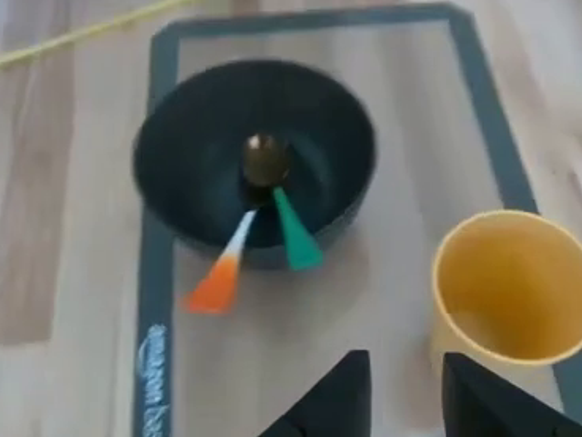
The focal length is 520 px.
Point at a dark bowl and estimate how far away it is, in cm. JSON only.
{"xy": [253, 97], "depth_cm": 35.5}
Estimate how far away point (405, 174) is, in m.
0.395
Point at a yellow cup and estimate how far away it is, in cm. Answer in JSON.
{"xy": [513, 271], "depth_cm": 29.1}
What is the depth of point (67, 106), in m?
0.415
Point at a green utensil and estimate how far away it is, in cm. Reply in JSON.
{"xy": [299, 243], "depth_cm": 27.3}
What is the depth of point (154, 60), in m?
0.439
